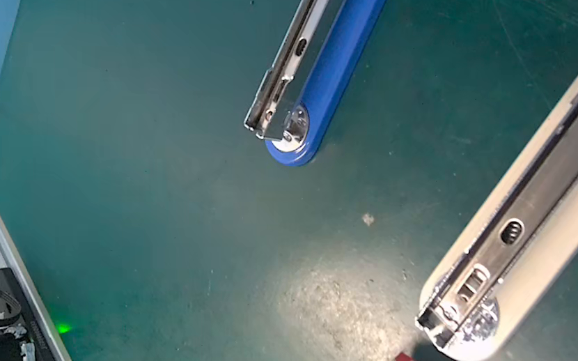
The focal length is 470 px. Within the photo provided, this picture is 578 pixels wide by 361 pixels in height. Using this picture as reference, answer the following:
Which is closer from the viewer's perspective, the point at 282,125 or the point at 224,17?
the point at 282,125

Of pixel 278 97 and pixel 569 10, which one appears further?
pixel 278 97

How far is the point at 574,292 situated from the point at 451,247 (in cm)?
4.8

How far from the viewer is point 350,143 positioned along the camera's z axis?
247mm

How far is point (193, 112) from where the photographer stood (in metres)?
0.328

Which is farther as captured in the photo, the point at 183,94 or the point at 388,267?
the point at 183,94

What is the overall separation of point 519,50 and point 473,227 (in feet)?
0.240

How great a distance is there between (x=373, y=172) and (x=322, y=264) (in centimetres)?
5.5

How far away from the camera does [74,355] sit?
41.6 cm

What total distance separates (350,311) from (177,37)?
0.222 metres

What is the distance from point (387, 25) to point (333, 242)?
0.358 ft

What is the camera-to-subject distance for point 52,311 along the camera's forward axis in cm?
44.6

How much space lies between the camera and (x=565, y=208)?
177 mm

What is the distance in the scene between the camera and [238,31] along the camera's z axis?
30.1 cm

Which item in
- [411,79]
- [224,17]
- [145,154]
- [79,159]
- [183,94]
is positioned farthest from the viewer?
[79,159]

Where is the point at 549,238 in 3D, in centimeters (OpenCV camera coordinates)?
(9.9, 2.0, 18.2)

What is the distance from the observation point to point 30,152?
492 millimetres

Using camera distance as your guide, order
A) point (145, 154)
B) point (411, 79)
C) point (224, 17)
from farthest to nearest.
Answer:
1. point (145, 154)
2. point (224, 17)
3. point (411, 79)

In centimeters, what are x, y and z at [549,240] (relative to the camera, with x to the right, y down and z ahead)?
(9.9, 2.1, 18.2)

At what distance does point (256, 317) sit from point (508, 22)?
19.9 centimetres

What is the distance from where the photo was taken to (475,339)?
0.652ft

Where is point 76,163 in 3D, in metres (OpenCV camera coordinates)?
(-0.195, -0.016, 0.427)

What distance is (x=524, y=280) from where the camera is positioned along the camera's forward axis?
188 mm
